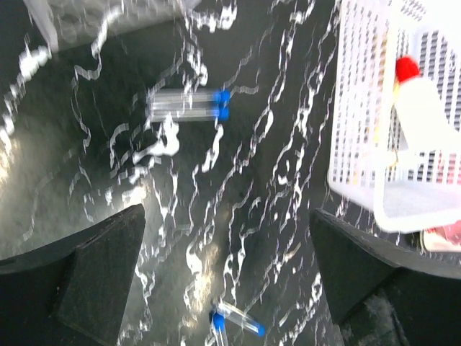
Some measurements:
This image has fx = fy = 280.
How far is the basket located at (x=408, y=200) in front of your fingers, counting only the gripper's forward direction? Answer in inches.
About 6.9 inches.

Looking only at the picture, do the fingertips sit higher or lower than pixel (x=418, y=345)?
Higher.

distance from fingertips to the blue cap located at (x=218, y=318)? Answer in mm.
About 235 millimeters.

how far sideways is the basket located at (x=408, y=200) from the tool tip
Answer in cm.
27.9 centimeters right.

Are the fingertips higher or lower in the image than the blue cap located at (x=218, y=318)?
Higher.

